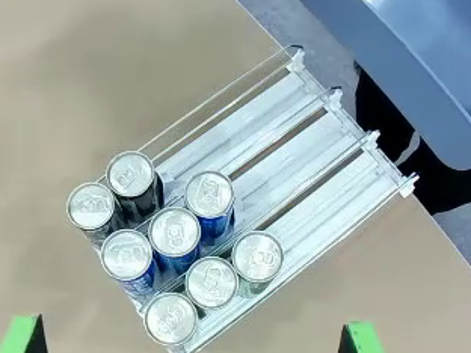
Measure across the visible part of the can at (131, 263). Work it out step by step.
True size ≈ 4.7 cm
Edge pixels: (116, 279), (150, 245)
Size in pixels = √((150 − 116)² + (279 − 245)²) = 48 px
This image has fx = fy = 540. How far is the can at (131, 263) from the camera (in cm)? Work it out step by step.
Distance = focal length × true size ÷ size in pixels = 540 × 4.7 ÷ 48 = 52.9 cm
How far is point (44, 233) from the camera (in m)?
0.688
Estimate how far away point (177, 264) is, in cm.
55.2
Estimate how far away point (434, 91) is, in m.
0.420
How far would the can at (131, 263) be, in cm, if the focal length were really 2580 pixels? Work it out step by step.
Distance = focal length × true size ÷ size in pixels = 2580 × 4.7 ÷ 48 = 252.6 cm
